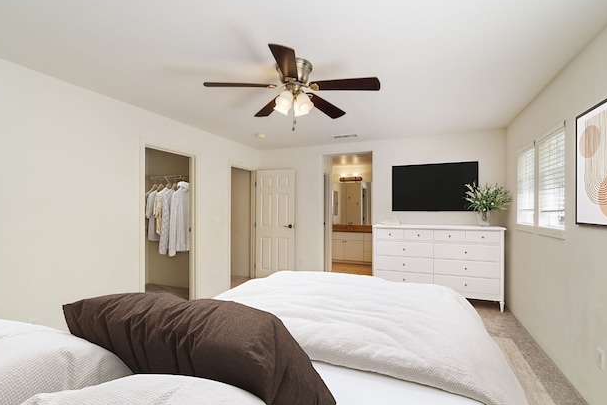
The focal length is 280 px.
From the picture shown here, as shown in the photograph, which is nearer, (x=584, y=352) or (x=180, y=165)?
(x=584, y=352)

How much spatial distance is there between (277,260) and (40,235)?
130 inches

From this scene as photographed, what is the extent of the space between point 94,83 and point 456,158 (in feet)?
14.3

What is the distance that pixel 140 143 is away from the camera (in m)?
3.14

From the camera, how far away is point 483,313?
343cm

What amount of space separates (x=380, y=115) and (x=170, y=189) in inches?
126

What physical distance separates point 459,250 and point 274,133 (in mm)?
2963

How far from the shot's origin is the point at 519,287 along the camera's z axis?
3138 mm

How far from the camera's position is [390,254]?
13.0 ft

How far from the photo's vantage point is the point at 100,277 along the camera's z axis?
272cm

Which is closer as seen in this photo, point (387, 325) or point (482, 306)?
point (387, 325)

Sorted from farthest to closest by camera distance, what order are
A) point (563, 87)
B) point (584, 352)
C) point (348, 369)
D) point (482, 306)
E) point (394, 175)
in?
point (394, 175) → point (482, 306) → point (563, 87) → point (584, 352) → point (348, 369)

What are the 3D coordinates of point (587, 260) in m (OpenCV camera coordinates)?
(1.85, 0.38, 1.82)

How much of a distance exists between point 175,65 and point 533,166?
341cm

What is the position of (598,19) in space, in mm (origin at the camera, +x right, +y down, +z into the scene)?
(1668, -1033, 1582)

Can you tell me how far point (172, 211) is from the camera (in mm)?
4162

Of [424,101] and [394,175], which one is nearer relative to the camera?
[424,101]

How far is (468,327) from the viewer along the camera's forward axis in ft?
4.39

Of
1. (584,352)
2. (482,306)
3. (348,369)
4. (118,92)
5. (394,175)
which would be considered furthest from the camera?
(394,175)

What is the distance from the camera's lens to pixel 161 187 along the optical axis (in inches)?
179

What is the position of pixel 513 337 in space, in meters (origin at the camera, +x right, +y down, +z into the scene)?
(2.08, 1.33, 2.76)

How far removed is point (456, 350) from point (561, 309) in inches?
68.7

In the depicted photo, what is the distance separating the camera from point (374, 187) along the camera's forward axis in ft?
14.9
